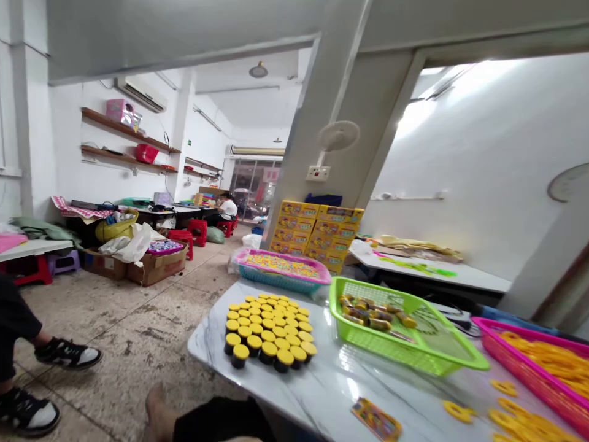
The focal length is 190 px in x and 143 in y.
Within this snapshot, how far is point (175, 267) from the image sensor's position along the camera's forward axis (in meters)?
1.60

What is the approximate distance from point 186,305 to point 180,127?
310.0 cm

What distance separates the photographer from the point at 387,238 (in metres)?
2.44

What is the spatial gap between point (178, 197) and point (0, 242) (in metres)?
2.60

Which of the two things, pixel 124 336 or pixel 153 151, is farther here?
pixel 153 151

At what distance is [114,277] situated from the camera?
52.98 inches

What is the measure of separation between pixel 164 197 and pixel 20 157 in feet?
6.55

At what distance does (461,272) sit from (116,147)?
11.053ft

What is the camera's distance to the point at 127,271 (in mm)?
1374

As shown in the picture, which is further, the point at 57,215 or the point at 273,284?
the point at 57,215

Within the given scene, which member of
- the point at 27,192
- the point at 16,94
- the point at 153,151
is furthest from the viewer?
the point at 153,151

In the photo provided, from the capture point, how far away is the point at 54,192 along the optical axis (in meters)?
1.06

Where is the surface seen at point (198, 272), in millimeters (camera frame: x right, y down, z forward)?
(-978, 751, 1871)

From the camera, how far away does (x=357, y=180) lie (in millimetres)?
1067

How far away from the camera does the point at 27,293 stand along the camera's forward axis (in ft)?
2.70

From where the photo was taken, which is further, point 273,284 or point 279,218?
point 279,218

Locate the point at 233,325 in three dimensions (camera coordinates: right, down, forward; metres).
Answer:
(-0.136, 0.332, 0.443)

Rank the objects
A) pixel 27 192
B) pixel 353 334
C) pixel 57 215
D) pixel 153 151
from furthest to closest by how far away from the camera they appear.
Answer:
pixel 153 151 → pixel 57 215 → pixel 27 192 → pixel 353 334

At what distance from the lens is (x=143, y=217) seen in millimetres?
1719

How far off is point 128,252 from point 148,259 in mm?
178

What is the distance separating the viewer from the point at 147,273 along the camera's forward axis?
4.167ft

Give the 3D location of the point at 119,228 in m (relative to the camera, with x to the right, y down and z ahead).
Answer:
(-1.587, 0.096, 1.365)

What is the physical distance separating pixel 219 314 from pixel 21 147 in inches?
82.12
